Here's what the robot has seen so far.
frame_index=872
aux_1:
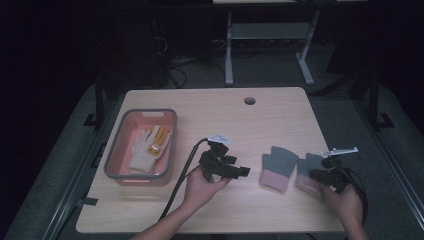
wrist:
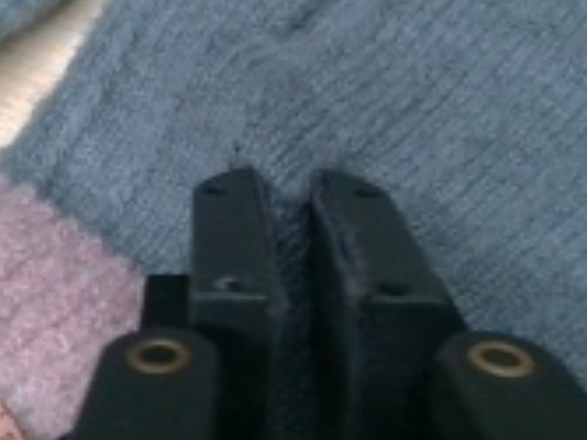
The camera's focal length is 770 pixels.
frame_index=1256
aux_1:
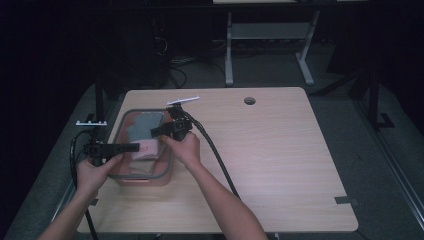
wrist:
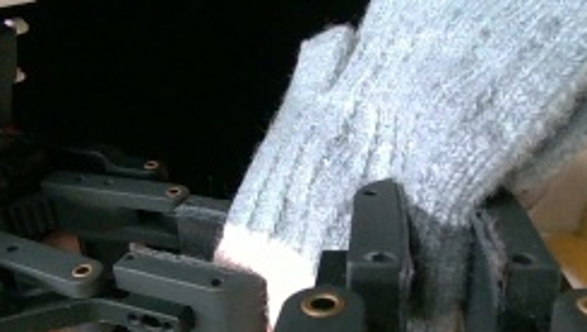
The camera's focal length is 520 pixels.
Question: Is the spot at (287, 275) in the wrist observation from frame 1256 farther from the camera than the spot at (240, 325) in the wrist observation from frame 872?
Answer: Yes

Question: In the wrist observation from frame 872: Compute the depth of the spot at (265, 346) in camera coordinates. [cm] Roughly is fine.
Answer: About 7 centimetres

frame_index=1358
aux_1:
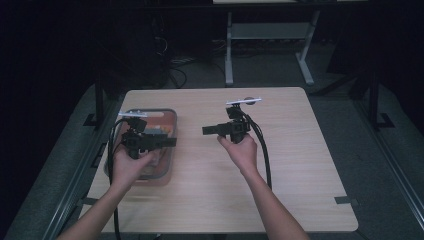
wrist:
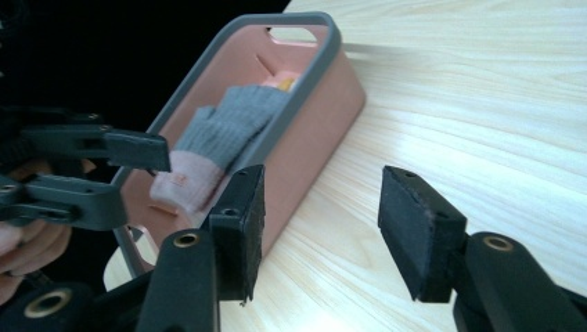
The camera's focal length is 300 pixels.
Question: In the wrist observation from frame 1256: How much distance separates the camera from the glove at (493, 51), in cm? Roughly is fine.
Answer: About 9 centimetres

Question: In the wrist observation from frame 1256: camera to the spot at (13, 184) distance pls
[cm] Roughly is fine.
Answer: About 18 centimetres

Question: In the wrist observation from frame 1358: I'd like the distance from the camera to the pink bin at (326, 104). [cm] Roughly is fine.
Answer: About 26 centimetres

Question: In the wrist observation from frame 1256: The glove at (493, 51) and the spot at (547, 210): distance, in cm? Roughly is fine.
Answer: About 10 centimetres

